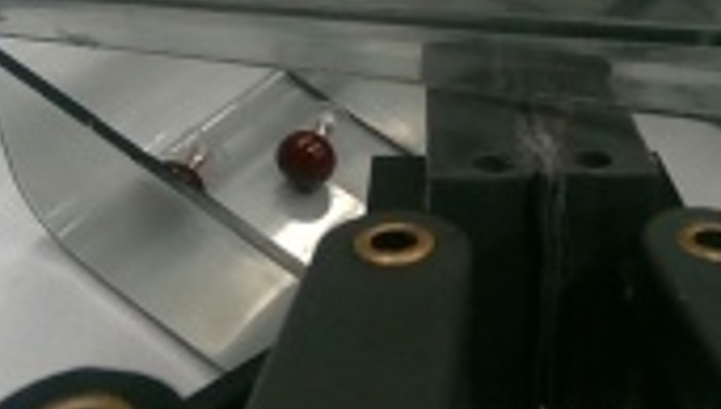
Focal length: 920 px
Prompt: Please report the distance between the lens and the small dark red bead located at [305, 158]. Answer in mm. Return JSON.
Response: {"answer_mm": 173}

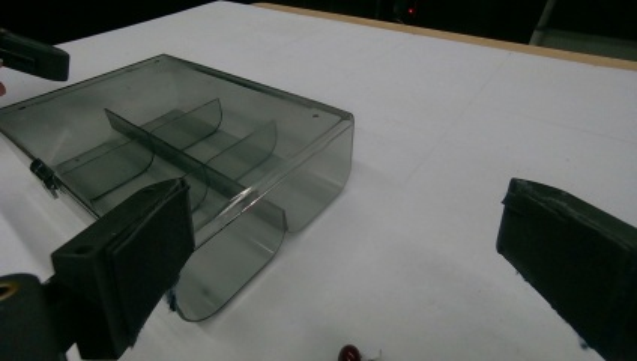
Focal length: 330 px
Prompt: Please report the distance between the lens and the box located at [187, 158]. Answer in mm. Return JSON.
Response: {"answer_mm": 193}

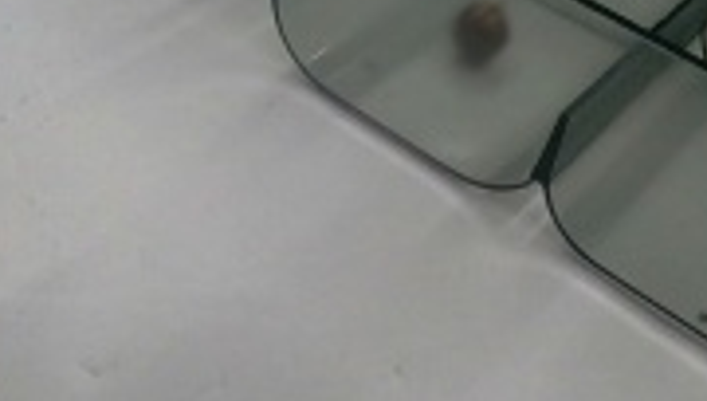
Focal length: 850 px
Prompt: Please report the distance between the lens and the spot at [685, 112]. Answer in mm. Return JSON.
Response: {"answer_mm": 115}

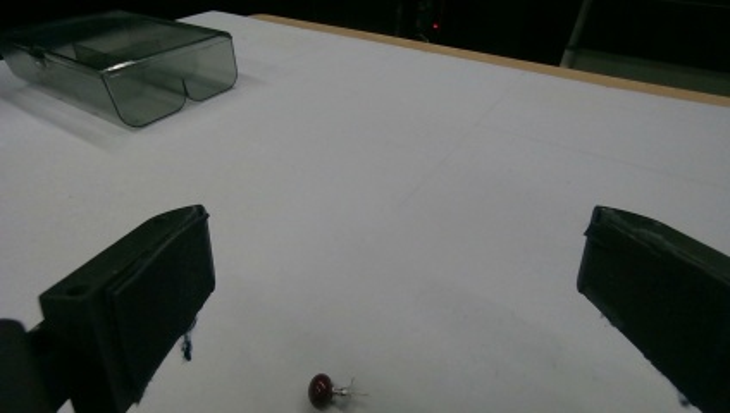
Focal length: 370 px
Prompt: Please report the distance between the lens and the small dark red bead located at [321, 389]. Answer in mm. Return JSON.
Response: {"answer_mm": 130}

